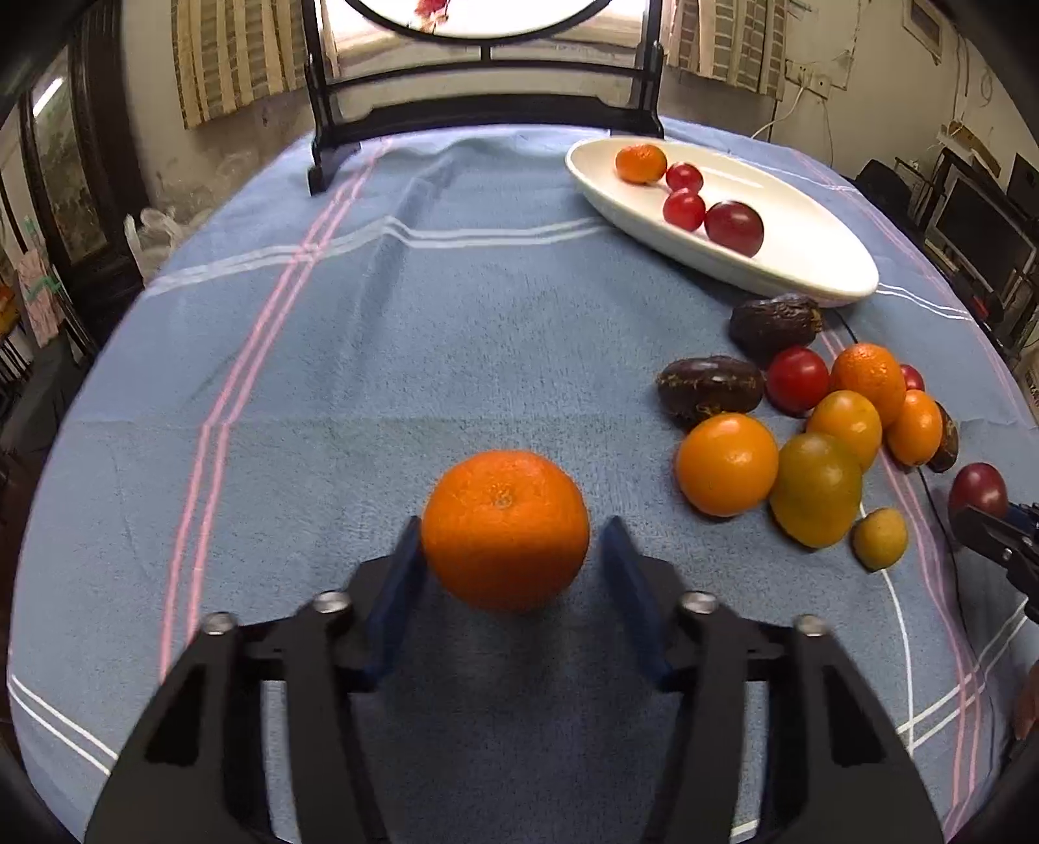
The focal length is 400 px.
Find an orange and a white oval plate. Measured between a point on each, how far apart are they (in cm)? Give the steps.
Orange: pixel (503, 520), depth ≈ 9.3 cm
White oval plate: pixel (810, 253), depth ≈ 23.5 cm
Difference in the image plane ≈ 29.2 cm
Depth difference = 23.5 - 9.3 = 14.2 cm
Distance = √(difference in the image plane² + depth difference²) = √(29.2² + 14.2²) = 32.5 cm
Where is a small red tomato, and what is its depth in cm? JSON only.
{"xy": [799, 379], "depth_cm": 13.9}
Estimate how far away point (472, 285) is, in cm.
19.4
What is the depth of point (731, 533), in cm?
12.2
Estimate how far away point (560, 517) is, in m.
0.096
